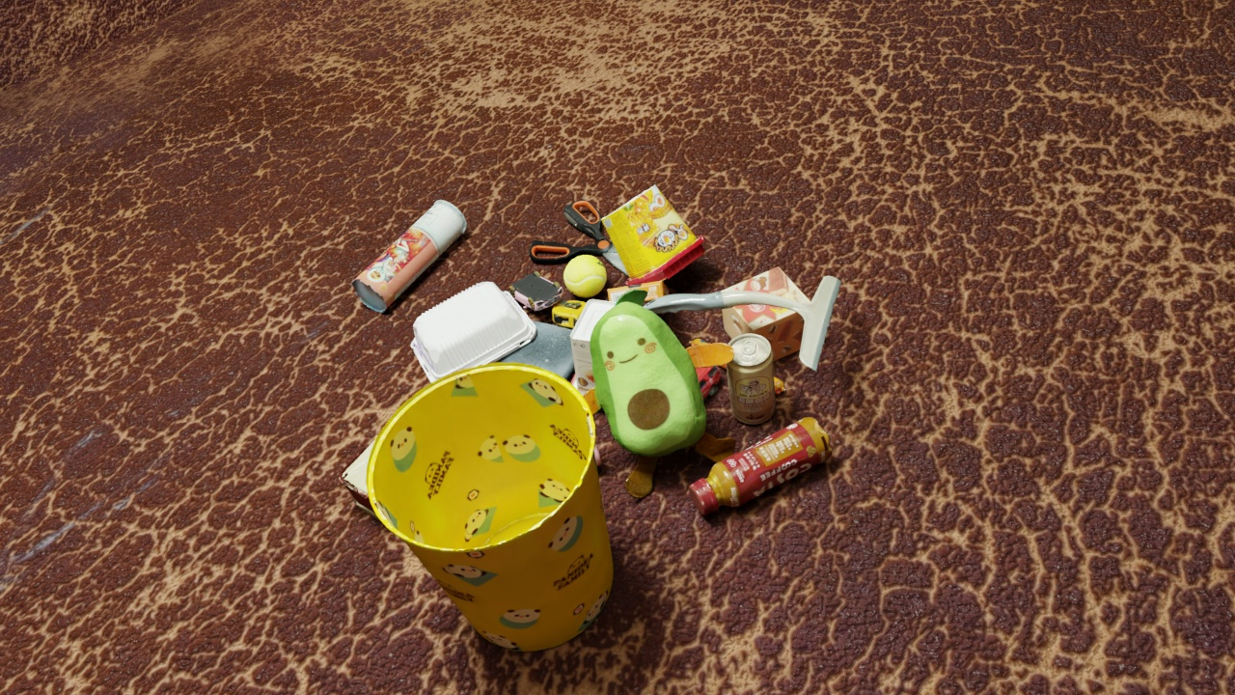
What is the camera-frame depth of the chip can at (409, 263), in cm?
146.2
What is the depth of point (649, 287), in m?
1.24
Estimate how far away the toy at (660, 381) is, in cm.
107.8
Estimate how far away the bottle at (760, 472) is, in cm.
106.4
